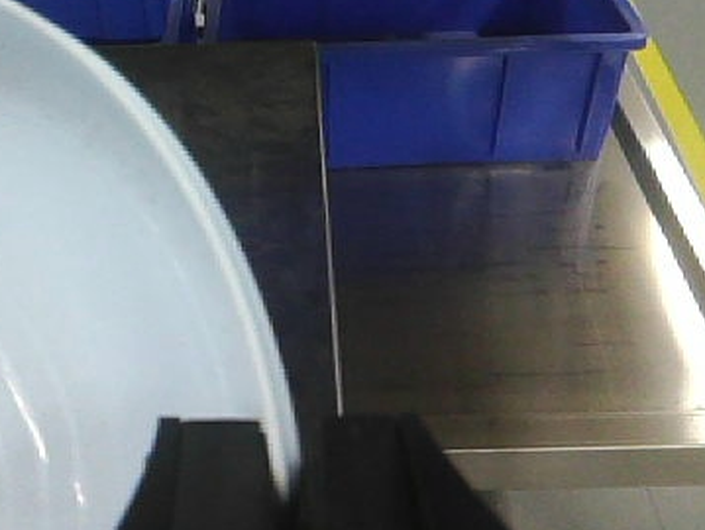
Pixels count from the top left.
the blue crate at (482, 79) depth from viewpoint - 114.7 centimetres
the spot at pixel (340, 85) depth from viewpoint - 113.9 centimetres
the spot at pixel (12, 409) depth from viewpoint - 15.8 centimetres
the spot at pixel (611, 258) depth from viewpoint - 109.7 centimetres
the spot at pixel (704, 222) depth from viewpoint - 111.4 centimetres
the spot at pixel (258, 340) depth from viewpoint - 12.0 centimetres
